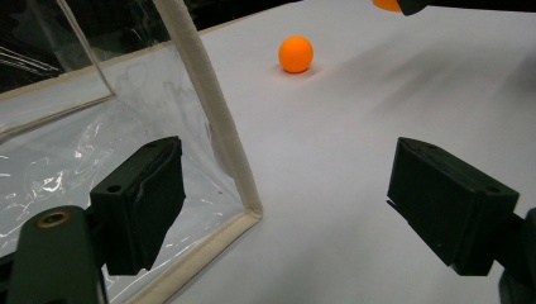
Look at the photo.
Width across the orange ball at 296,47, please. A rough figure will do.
4 cm

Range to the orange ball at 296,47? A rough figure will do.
30 cm

